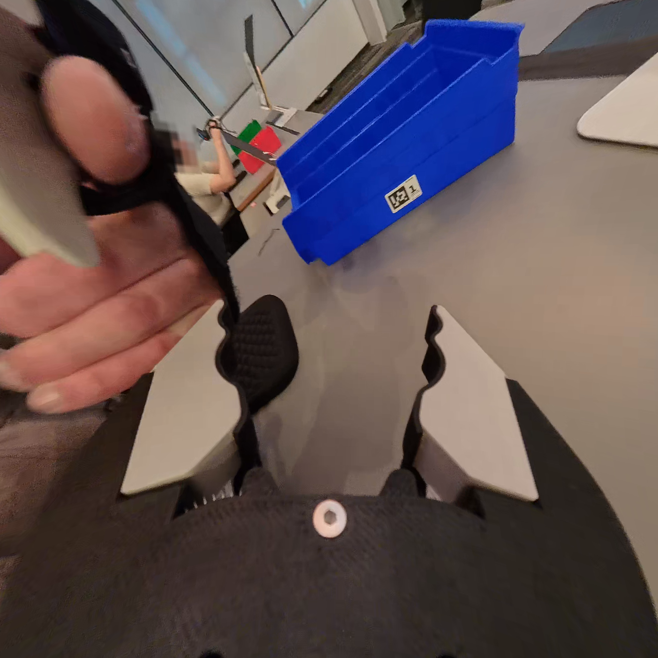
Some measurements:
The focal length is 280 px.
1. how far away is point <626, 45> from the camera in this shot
Around 29.6 cm.
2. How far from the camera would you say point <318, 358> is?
Around 33.4 cm.
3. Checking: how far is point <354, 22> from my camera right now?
Around 394.5 cm.
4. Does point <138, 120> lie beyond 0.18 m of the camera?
No.
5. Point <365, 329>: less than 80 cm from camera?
Yes.
